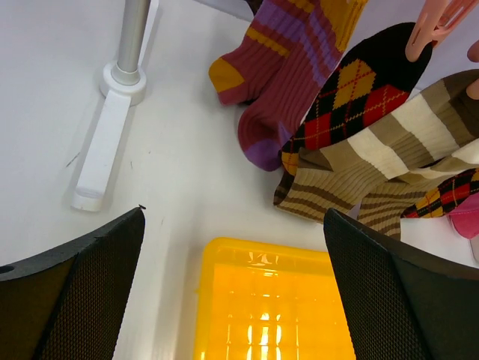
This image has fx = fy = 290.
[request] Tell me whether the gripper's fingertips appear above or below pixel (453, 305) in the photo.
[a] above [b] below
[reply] a
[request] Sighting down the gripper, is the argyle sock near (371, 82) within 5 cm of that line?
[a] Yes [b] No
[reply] b
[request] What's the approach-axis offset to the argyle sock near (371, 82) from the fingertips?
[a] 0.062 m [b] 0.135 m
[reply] b
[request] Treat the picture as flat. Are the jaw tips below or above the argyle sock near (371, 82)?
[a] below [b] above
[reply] a
